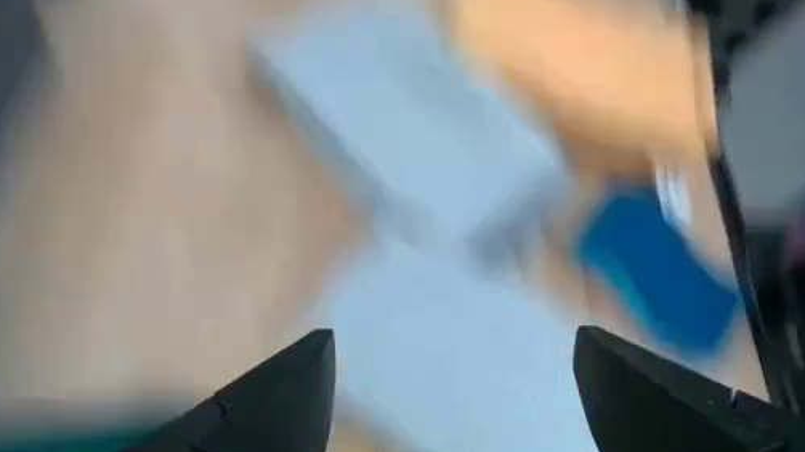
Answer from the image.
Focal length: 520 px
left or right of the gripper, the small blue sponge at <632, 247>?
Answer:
Right
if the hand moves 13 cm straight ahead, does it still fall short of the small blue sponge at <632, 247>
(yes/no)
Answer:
Yes
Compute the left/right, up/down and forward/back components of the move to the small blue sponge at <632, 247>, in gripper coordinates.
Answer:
Right: 13.3 cm; down: 5.2 cm; forward: 21.2 cm
